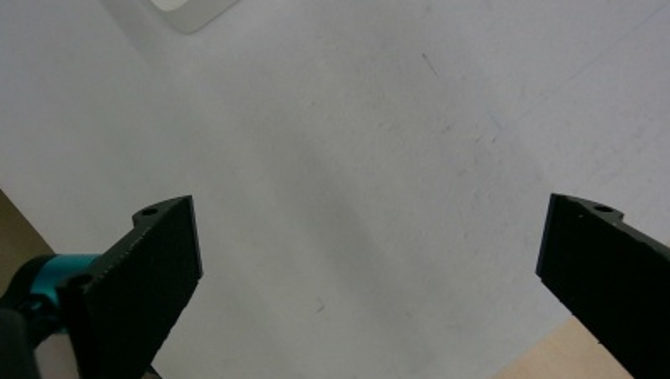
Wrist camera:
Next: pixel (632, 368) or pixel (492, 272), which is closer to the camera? Pixel (632, 368)
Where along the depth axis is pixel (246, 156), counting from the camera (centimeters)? Roughly 20.5 cm
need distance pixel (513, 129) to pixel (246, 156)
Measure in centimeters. Roughly 15.7 cm
